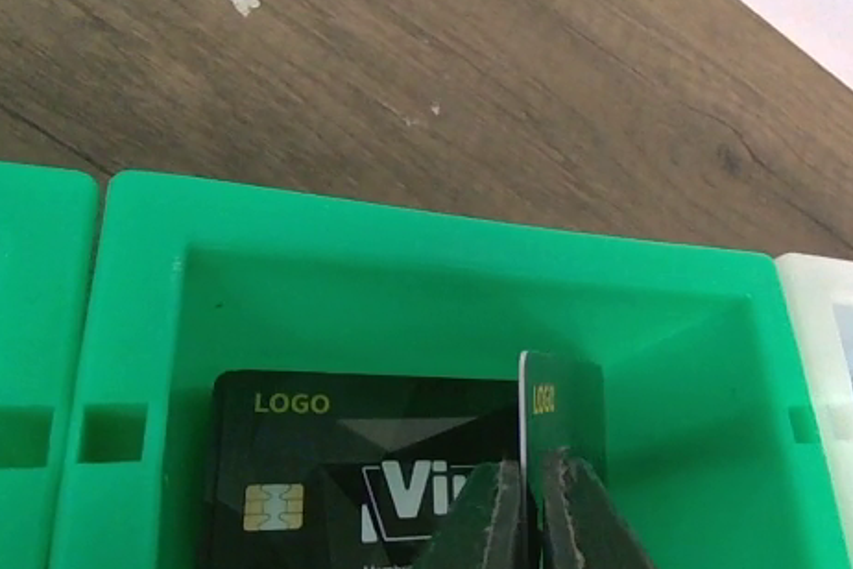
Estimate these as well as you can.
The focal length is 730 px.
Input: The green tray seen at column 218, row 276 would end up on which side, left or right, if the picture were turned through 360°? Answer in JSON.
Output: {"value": "left"}
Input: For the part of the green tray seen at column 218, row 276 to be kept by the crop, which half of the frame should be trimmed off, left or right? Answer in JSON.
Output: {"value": "right"}
